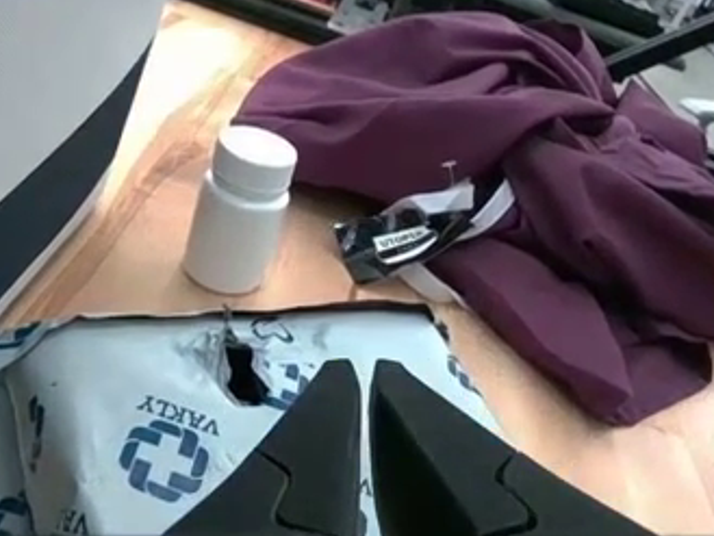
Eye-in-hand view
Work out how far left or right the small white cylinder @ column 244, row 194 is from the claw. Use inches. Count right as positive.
-1.4
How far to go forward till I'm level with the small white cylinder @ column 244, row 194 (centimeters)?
20.0
